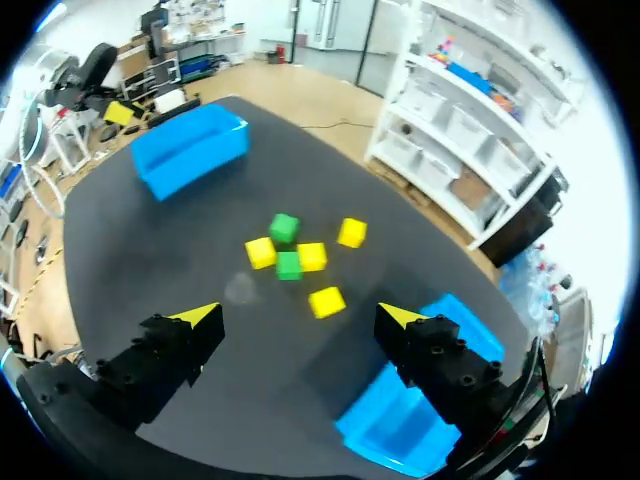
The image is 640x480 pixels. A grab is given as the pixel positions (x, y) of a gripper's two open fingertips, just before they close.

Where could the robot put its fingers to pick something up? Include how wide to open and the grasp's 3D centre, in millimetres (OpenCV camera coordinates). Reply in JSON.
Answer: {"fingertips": [[306, 312], [342, 298]], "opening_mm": 54, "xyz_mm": [23, 96, 270]}

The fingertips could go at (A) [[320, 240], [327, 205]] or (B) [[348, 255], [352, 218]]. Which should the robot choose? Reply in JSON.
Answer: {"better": "B", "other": "misses"}

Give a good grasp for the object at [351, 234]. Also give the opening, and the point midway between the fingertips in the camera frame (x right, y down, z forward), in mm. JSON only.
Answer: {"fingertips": [[334, 230], [366, 241]], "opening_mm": 53, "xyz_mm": [68, 5, 332]}

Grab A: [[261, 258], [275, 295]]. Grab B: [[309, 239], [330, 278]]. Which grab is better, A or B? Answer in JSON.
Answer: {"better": "B", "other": "slips"}

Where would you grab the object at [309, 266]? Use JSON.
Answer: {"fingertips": [[291, 248], [308, 282]]}

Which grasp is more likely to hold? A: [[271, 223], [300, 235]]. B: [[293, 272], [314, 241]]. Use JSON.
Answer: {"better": "A", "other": "misses"}

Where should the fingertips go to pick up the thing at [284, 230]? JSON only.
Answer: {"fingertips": [[268, 226], [301, 238]]}

